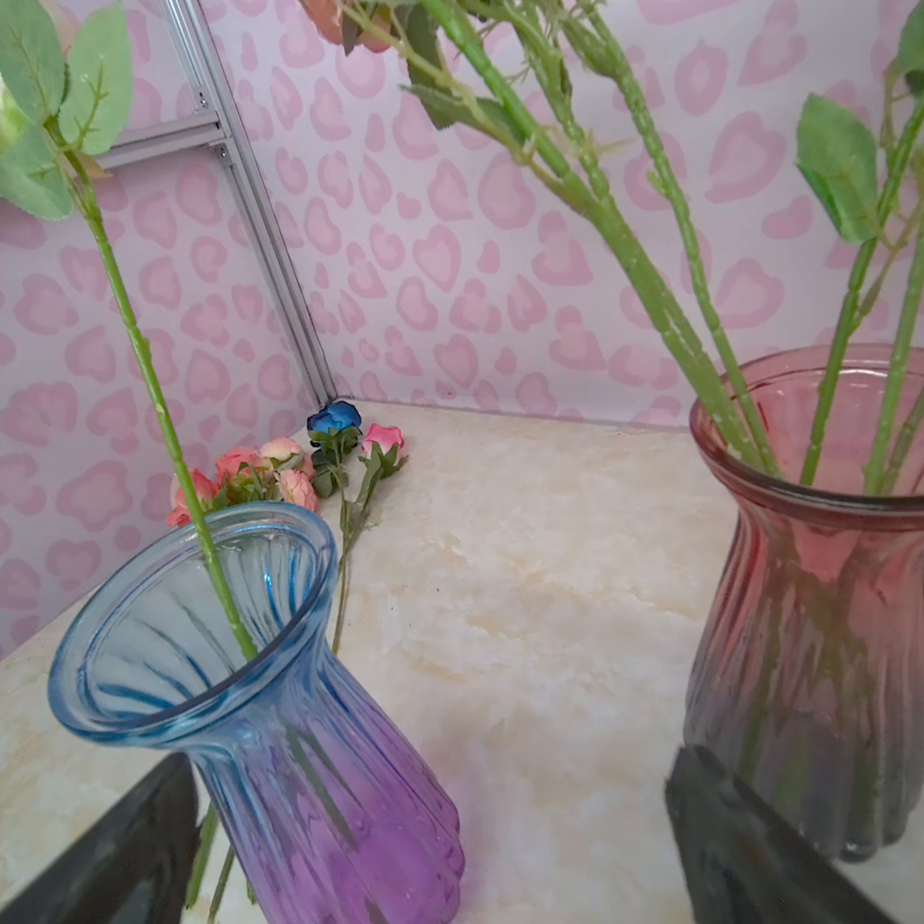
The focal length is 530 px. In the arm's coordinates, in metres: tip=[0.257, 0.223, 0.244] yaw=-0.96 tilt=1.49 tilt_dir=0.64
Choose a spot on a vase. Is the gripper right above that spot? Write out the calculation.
Vase: pixel (338, 815)
Spot straight below the gripper: below the picture
Offset right in the picture ≈ -0.070 m
Offset up in the picture ≈ 0.060 m
Picture right, in the arm's axes = (cos(yaw), sin(yaw)) = (cos(-0.96), sin(-0.96)) = (0.574, -0.819)
Picture up, in the arm's axes = (-sin(yaw), cos(yaw)) = (0.819, 0.574)
Move = offset right × picture right + offset up × picture up = -0.070 × (0.574, -0.819) + 0.060 × (0.819, 0.574) = (0.009, 0.092) m
Goal = tip + move = (0.257, 0.223) + (0.009, 0.092) = (0.266, 0.315) m
Length of the move = √(0.009² + 0.092²) = 0.092 m
Lined up (within 0.02 m)? 0.092 ≥ 0.02, so no
